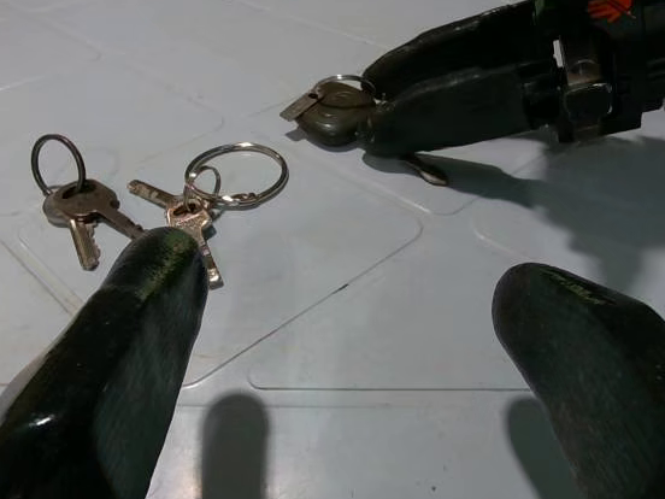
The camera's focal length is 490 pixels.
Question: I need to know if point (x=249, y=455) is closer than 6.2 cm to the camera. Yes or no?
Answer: no

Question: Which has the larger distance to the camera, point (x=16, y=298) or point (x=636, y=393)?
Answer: point (x=16, y=298)

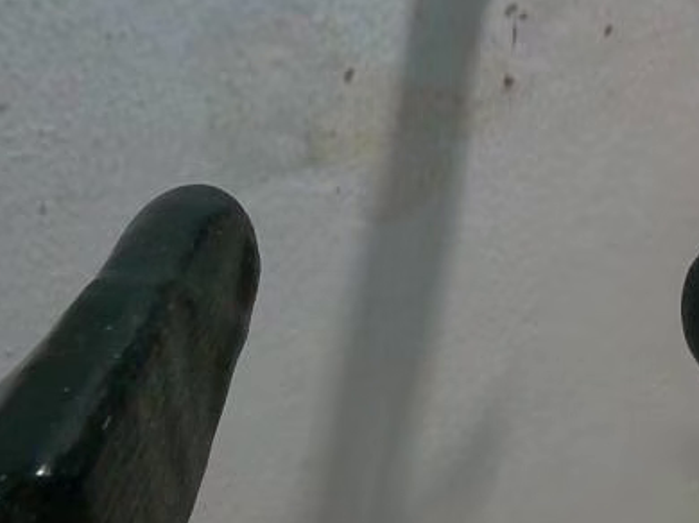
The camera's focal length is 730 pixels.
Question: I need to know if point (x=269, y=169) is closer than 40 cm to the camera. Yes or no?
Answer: yes

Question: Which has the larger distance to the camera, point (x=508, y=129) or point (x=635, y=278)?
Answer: point (x=635, y=278)

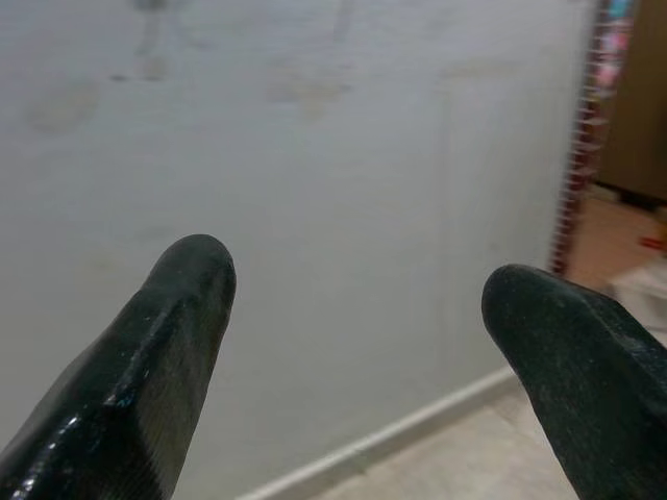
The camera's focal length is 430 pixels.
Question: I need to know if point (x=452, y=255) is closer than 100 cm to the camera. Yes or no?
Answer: yes

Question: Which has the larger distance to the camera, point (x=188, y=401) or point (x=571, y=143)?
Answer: point (x=571, y=143)

